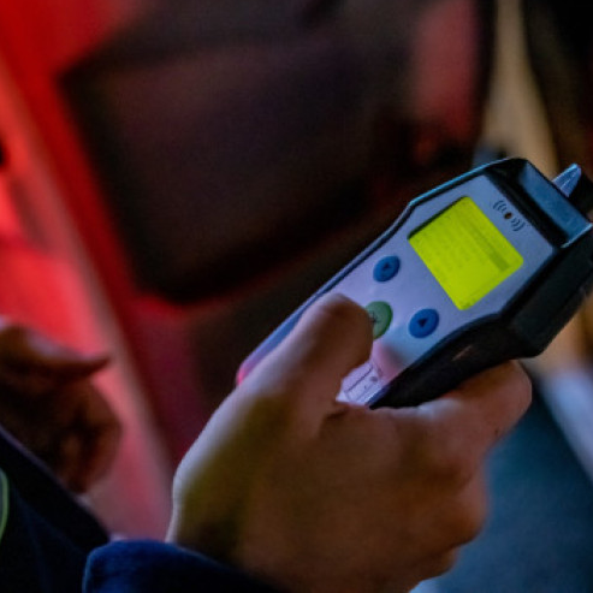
the yellow-green display screen at (466, 253), width
(in inches) Answer in JSON.
Answer: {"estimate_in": 1.3}
How far away does the yellow-green display screen at (466, 253) sit from the point where this was shot (inches)? Answer in JSON.
Answer: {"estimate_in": 18.6}
